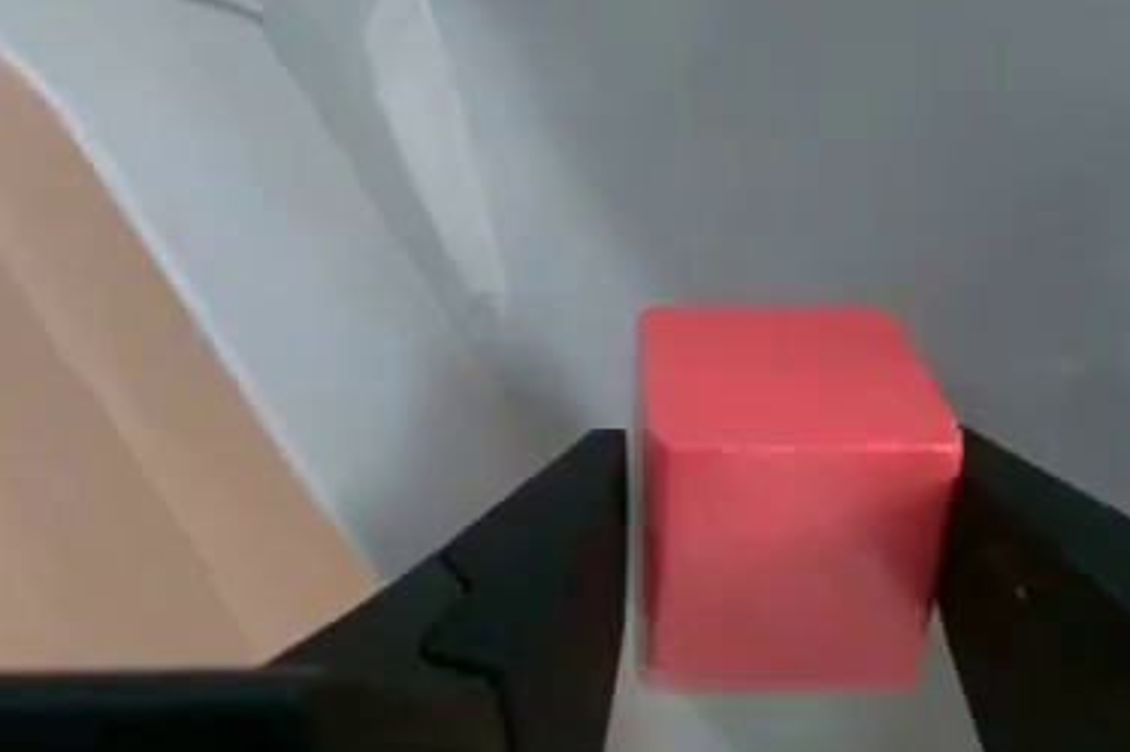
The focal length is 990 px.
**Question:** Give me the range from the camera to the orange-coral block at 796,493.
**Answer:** The camera sees the orange-coral block at 796,493 at a depth of 9.1 cm.

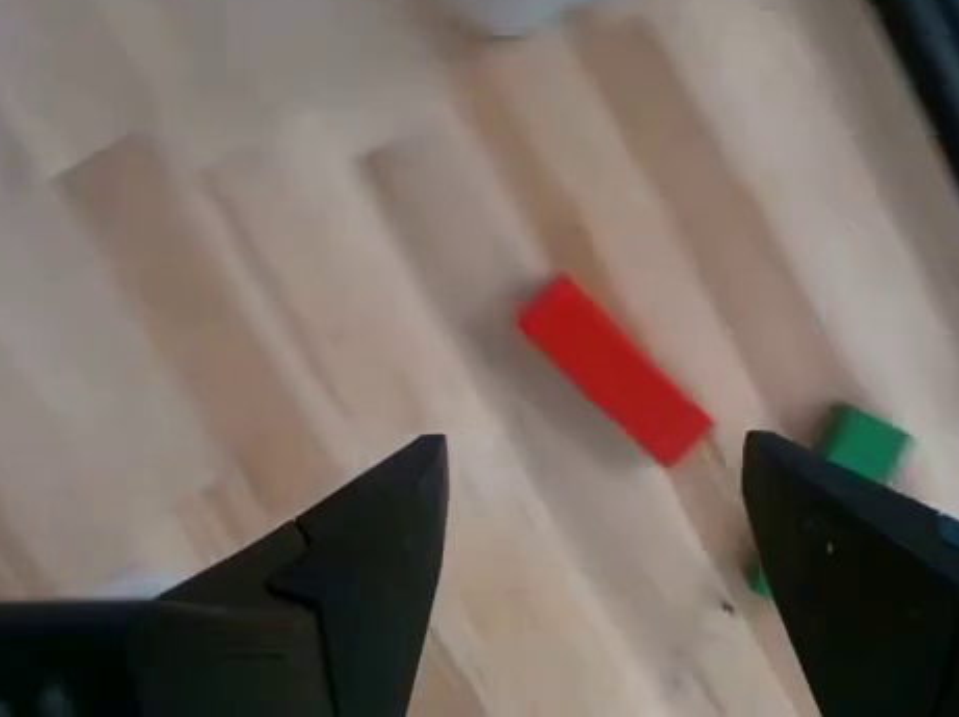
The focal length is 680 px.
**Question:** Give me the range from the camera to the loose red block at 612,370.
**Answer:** The camera sees the loose red block at 612,370 at a depth of 23.2 cm.

